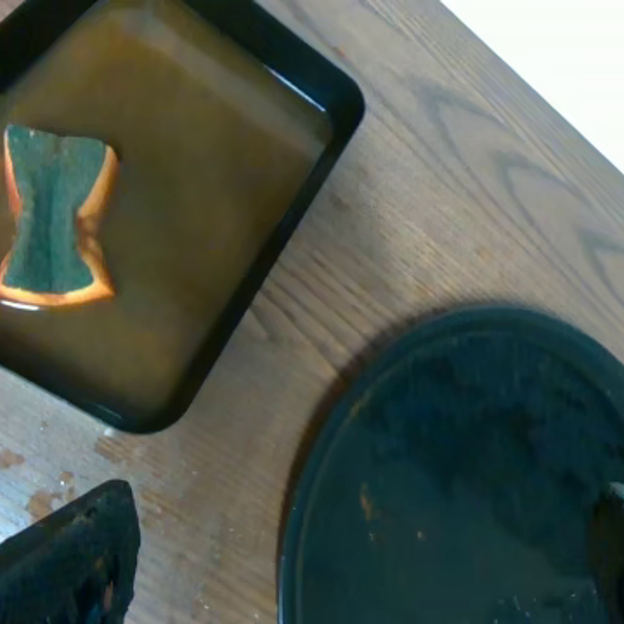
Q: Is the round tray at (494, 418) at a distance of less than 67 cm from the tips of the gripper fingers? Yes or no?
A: Yes
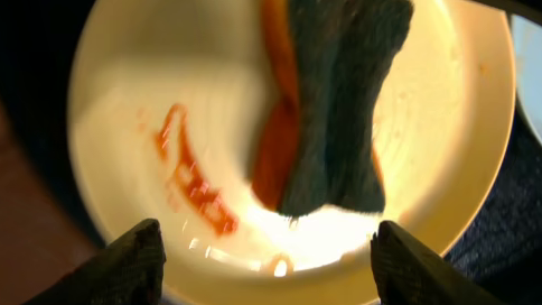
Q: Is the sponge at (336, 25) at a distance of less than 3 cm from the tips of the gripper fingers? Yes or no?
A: No
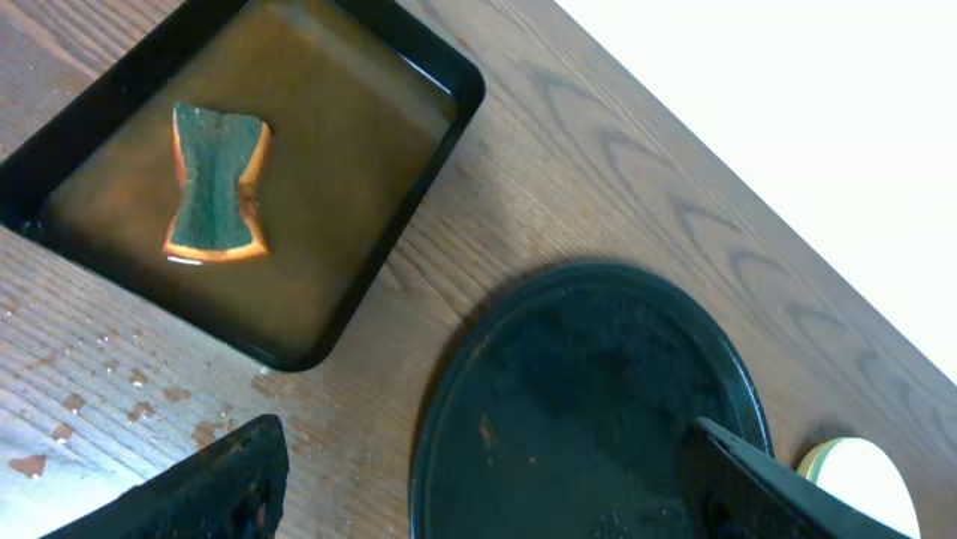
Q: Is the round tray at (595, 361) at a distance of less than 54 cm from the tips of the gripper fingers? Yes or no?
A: Yes
